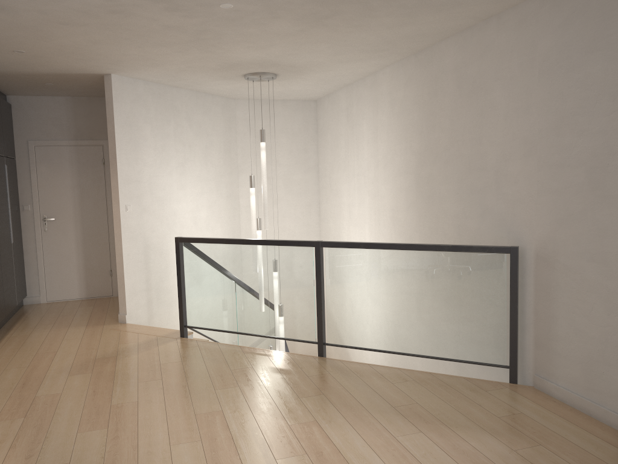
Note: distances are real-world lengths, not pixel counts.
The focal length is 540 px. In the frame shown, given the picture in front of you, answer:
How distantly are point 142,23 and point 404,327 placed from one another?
3.05 meters

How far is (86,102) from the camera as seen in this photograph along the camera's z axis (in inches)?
279

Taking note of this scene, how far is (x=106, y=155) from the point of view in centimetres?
720

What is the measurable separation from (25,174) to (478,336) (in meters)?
5.94

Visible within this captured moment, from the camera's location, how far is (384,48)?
4928 mm

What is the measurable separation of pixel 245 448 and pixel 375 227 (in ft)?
11.9

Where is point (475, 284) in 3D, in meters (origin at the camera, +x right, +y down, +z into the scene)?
(1.23, 0.39, 3.97)

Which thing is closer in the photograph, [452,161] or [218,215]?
[452,161]

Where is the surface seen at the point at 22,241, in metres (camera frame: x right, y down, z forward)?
(-3.74, 0.13, 6.98)

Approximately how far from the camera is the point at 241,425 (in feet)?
11.0

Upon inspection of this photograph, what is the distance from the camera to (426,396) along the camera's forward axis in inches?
147

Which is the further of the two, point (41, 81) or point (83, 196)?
point (83, 196)

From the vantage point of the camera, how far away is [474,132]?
4.34 metres

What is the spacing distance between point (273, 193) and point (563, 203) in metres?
5.00

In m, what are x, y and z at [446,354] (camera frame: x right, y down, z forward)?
(1.06, 0.95, 4.13)

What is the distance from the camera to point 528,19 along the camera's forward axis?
367cm

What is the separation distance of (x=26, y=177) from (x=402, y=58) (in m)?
4.96

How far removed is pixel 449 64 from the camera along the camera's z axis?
15.1 ft

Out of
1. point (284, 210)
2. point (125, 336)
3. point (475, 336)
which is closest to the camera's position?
point (475, 336)

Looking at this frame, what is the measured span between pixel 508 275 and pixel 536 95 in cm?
131

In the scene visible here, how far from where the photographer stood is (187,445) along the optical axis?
10.2 ft

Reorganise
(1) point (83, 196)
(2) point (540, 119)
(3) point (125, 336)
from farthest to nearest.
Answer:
1. (1) point (83, 196)
2. (3) point (125, 336)
3. (2) point (540, 119)

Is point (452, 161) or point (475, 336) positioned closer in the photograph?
point (475, 336)
